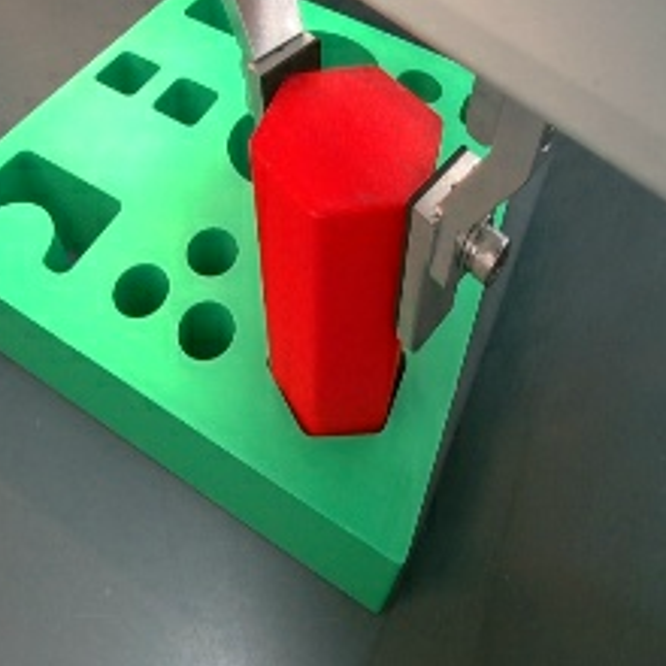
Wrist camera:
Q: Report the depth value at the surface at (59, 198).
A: 0.239 meters
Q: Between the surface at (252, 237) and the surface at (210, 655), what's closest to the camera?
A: the surface at (210, 655)
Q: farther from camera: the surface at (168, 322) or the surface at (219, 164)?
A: the surface at (219, 164)
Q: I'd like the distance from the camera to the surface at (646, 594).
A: 0.137 meters
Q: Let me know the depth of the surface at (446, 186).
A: 0.119 meters
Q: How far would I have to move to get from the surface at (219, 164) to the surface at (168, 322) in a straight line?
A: 0.074 meters
